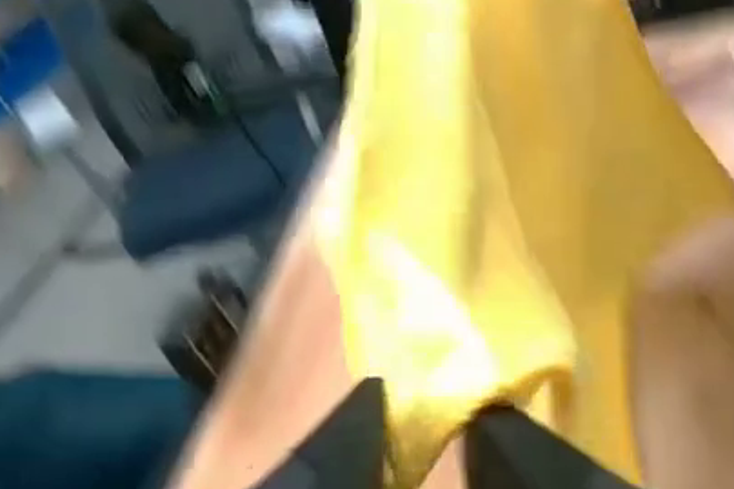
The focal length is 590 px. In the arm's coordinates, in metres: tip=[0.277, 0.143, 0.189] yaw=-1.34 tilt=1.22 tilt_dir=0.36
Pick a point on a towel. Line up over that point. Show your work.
Towel: at (424, 402)
Where the gripper would land: (425, 403)
Offset right in the picture ≈ 0.002 m
Offset up in the picture ≈ -0.009 m
Picture right, in the arm's axes = (cos(yaw), sin(yaw)) = (cos(-1.34), sin(-1.34)) = (0.229, -0.973)
Picture up, in the arm's axes = (-sin(yaw), cos(yaw)) = (0.973, 0.229)
Move = offset right * picture right + offset up * picture up = 0.002 * (0.229, -0.973) + (-0.009) * (0.973, 0.229) = (-0.008, -0.004) m
Goal = tip + move = (0.277, 0.143) + (-0.008, -0.004) = (0.269, 0.139) m
Length of the move = sqrt((-0.008)^2 + (-0.004)^2) = 0.009 m
Already lined up (within 0.02 m)? 0.009 < 0.02, so yes
